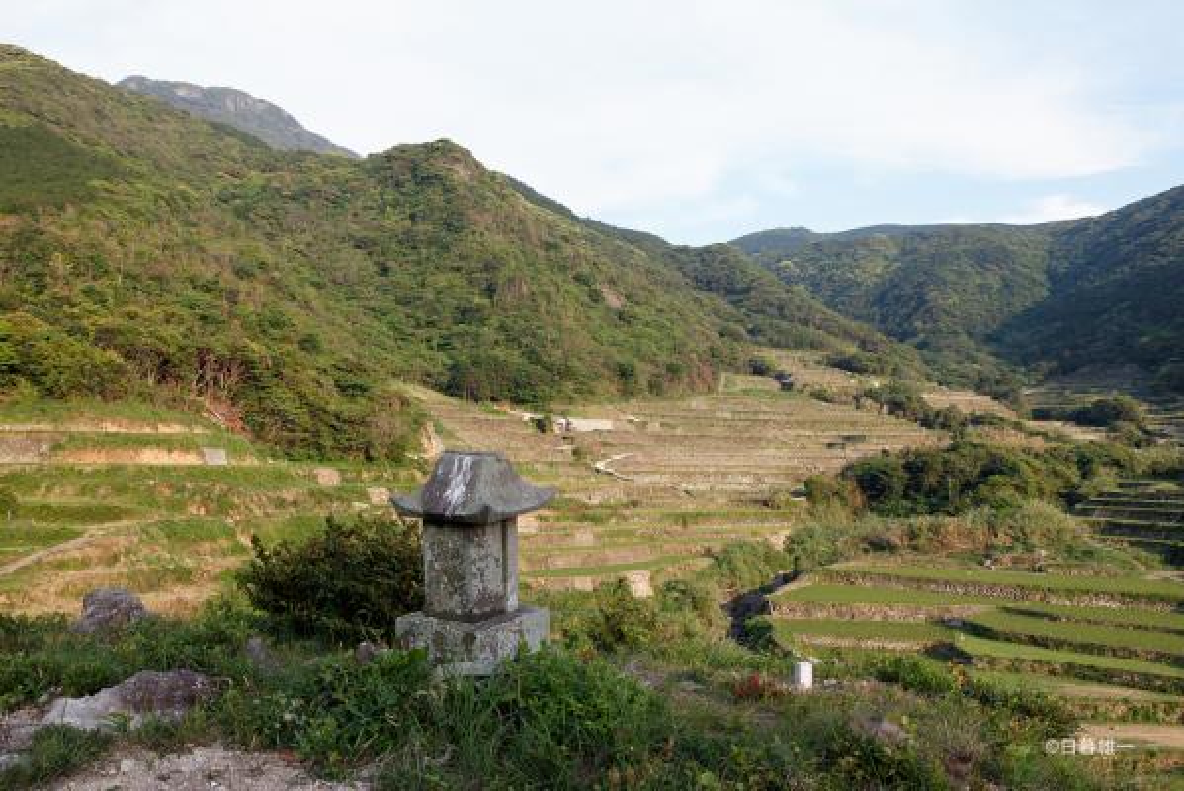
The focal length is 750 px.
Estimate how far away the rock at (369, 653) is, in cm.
472.7
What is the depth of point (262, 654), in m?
6.012
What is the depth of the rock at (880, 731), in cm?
421.1
